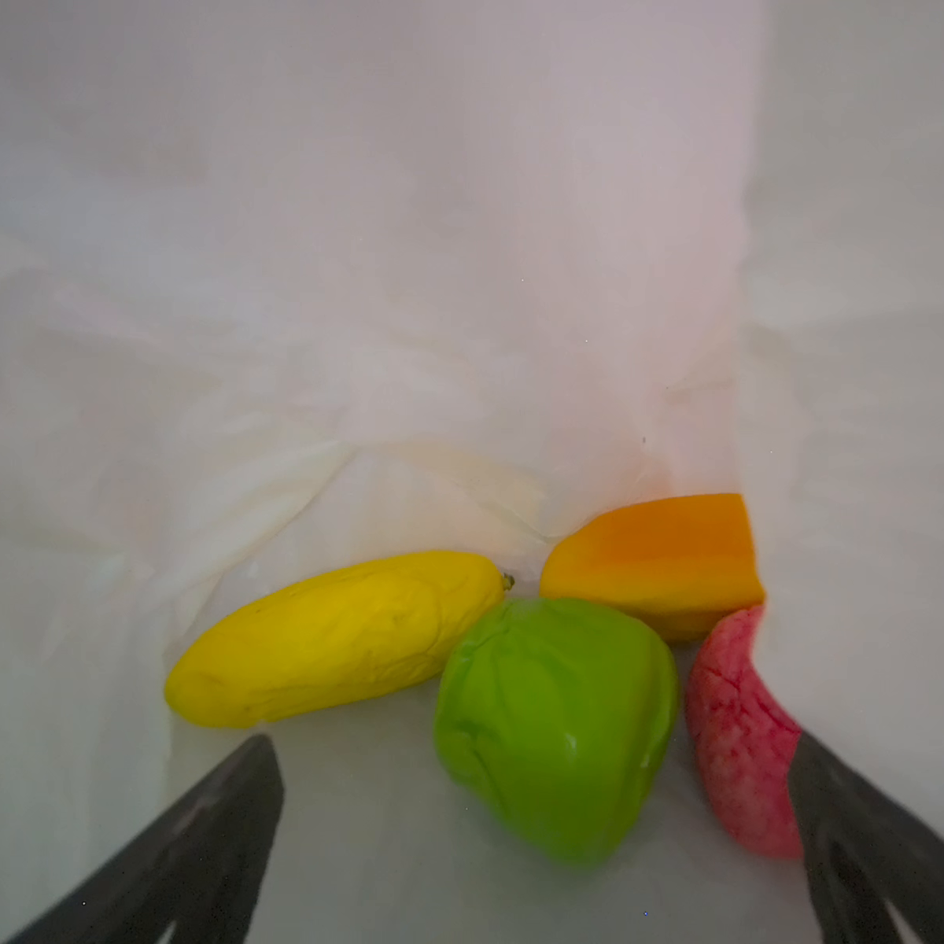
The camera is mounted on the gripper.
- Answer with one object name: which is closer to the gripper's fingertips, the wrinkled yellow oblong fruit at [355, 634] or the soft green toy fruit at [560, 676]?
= soft green toy fruit
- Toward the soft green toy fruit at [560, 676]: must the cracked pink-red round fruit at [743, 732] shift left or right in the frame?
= left
